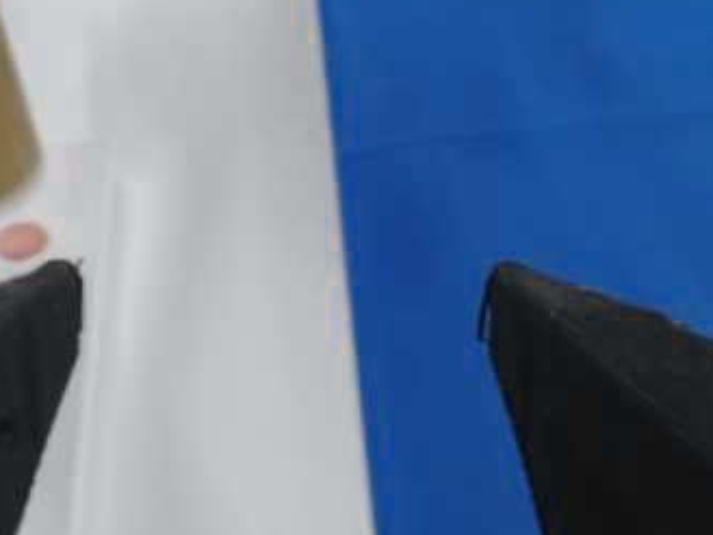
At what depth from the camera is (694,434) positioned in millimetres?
110

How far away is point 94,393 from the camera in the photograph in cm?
44.9

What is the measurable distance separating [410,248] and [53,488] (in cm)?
15.5

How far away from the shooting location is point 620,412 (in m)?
0.122

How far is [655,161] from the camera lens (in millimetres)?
523

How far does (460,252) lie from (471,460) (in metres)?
0.088

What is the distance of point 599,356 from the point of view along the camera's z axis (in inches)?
5.11

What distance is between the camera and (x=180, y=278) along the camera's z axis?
492 millimetres

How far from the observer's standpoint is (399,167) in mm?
529

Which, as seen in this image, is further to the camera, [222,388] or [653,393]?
[222,388]

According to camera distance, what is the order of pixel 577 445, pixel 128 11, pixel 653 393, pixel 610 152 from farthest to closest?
pixel 128 11 → pixel 610 152 → pixel 577 445 → pixel 653 393

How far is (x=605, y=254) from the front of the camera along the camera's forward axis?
0.493 m

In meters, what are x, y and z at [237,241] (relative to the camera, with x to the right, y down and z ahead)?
(-0.042, -0.009, 0.503)

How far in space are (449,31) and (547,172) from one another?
0.090 m

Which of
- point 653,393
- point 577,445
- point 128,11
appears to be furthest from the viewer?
point 128,11

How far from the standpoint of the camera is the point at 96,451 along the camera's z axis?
437 mm

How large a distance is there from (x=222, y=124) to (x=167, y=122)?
21 mm

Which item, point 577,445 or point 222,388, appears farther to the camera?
point 222,388

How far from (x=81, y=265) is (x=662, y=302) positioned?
0.637ft

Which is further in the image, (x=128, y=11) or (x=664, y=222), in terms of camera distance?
(x=128, y=11)

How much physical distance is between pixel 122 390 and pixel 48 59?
0.183 meters

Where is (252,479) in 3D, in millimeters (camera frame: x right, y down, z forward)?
(-31, 64, 431)

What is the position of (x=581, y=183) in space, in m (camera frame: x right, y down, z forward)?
(0.081, -0.030, 0.518)
